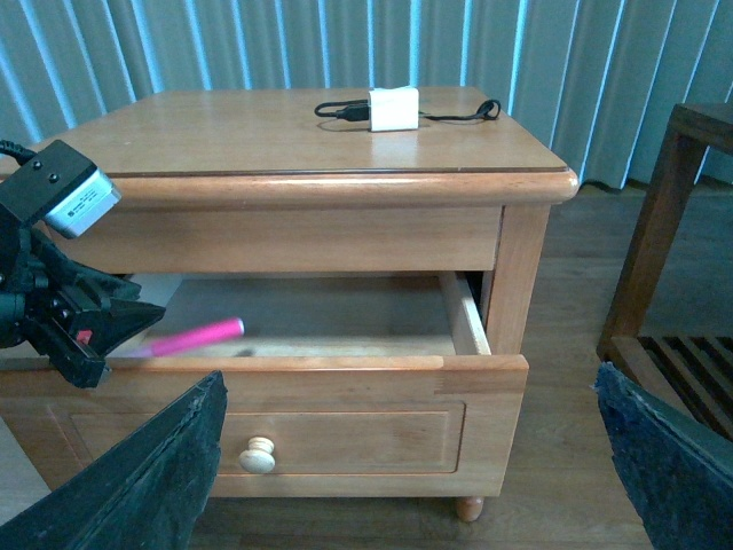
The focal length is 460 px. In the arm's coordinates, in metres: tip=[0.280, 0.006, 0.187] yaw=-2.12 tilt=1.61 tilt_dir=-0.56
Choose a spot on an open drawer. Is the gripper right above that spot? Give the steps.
Open drawer: at (344, 362)
Going straight down, the gripper lands at: (402, 502)
Error right in the picture ≈ -0.028 m
Error up in the picture ≈ 0.167 m
Picture right, in the arm's axes = (cos(yaw), sin(yaw)) = (cos(-2.12), sin(-2.12)) = (-0.522, -0.853)
Picture up, in the arm's axes = (-sin(yaw), cos(yaw)) = (0.853, -0.522)
Move = error right × picture right + error up × picture up = -0.028 × (-0.522, -0.853) + 0.167 × (0.853, -0.522) = (0.157, -0.063) m
Target = tip + move = (0.280, 0.006) + (0.157, -0.063) = (0.437, -0.057) m
Length of the move = √(0.157² + (-0.063)²) = 0.169 m
Lined up (within 0.02 m)? 0.169 ≥ 0.02, so no
